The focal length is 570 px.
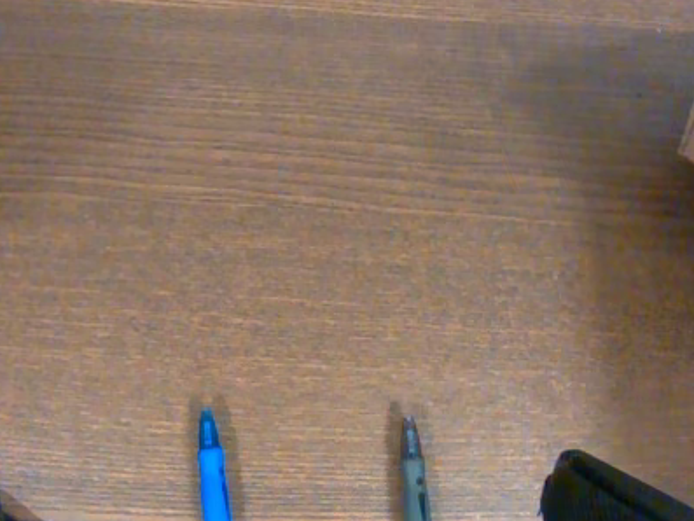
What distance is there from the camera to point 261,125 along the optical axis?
282mm

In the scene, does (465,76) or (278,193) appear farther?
(465,76)

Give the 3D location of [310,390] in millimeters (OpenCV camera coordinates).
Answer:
(-17, 60, 258)

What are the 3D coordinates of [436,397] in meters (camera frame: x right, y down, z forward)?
(0.040, 0.063, 0.263)

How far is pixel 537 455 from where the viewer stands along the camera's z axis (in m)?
0.26

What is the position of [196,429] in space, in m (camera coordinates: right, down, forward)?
(-0.068, 0.076, 0.248)

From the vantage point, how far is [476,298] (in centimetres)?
27.5

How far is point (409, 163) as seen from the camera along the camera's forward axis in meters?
0.29

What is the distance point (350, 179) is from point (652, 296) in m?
0.15

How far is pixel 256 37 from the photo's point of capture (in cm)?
29.2

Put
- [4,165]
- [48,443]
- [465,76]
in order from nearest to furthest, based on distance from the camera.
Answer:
[48,443] → [4,165] → [465,76]

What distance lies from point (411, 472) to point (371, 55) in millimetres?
203

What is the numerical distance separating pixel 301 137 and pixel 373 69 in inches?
2.04

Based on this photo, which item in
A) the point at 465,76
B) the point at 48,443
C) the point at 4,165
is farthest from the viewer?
the point at 465,76

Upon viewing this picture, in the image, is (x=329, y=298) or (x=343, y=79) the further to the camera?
(x=343, y=79)

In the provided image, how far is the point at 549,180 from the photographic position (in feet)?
0.96

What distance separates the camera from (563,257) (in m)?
0.28

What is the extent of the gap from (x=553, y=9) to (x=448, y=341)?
0.600ft

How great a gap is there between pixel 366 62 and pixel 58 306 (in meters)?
0.19

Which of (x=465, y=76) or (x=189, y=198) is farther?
(x=465, y=76)

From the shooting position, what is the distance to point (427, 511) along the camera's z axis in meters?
0.25

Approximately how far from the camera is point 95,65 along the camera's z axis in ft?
0.92

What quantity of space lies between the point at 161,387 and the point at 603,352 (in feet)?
0.67
